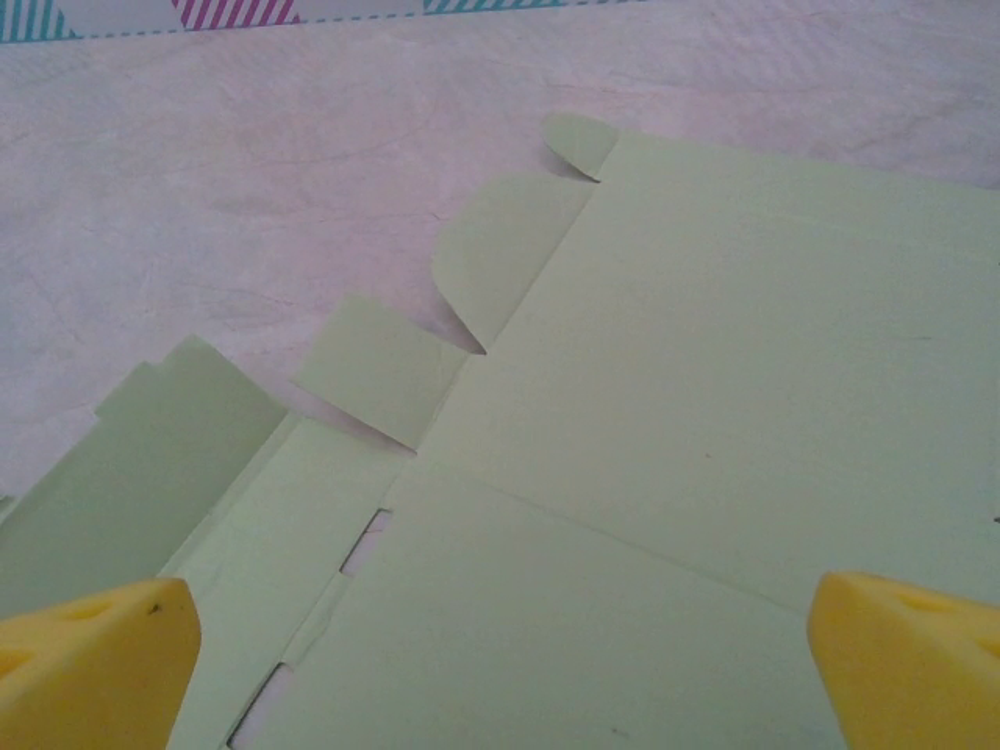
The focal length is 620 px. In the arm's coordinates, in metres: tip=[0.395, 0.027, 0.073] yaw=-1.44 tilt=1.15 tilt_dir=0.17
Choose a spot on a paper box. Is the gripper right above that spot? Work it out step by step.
Paper box: at (703, 391)
Spot straight below the gripper: (526, 698)
Offset right in the picture ≈ 0.056 m
Offset up in the picture ≈ 0.081 m
Picture right, in the arm's axes = (cos(yaw), sin(yaw)) = (cos(-1.44), sin(-1.44)) = (0.130, -0.991)
Picture up, in the arm's axes = (-sin(yaw), cos(yaw)) = (0.991, 0.130)
Move = offset right * picture right + offset up * picture up = 0.056 * (0.130, -0.991) + 0.081 * (0.991, 0.130) = (0.088, -0.045) m
New position = tip + move = (0.395, 0.027) + (0.088, -0.045) = (0.483, -0.018) m
Length of the move = sqrt(0.088^2 + (-0.045)^2) = 0.099 m
Lined up (within 0.02 m)? 0.099 >= 0.02, so no
